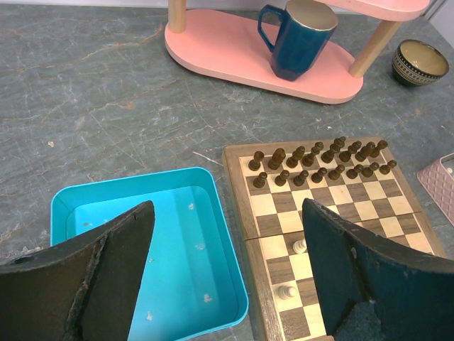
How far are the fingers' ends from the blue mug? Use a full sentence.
The straight-line distance between the gripper tips and the blue mug is 373 millimeters.
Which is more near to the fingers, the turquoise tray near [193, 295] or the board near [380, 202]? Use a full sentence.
Between the board and the turquoise tray, the end-of-arm tool is nearest to the turquoise tray.
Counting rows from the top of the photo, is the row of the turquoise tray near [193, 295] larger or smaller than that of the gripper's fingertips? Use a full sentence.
The row number is larger for the turquoise tray near [193, 295].
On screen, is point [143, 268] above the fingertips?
No.
